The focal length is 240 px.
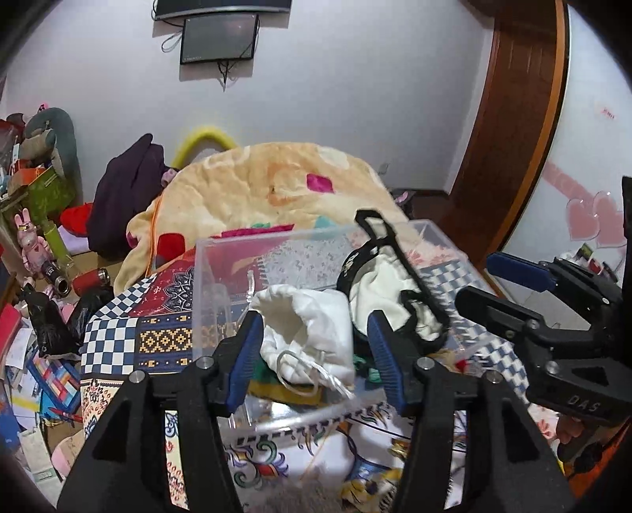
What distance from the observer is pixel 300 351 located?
138 millimetres

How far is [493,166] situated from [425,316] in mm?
2134

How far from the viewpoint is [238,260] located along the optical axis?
0.735 ft

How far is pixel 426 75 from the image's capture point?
131.5 cm

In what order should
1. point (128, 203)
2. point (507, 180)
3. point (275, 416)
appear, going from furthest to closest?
1. point (507, 180)
2. point (128, 203)
3. point (275, 416)

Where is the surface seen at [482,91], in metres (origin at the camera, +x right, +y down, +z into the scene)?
(1.505, -1.482, 1.423)

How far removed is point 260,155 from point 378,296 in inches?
24.33

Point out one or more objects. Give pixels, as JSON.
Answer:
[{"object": "clear bin", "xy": [221, 284]}]

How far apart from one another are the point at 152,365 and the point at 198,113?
4.564ft

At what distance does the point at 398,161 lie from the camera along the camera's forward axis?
5.939 ft

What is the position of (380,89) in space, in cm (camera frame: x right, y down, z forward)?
(43.8, -112.5, 133.3)

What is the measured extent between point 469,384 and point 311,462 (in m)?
0.149

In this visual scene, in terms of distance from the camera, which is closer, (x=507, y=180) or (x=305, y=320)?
(x=305, y=320)

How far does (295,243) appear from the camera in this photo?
9.20 inches

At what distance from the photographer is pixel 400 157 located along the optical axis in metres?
1.783

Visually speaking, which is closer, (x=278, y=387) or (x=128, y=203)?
(x=278, y=387)

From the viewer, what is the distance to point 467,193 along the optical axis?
1915mm

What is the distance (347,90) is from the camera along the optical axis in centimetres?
128.5
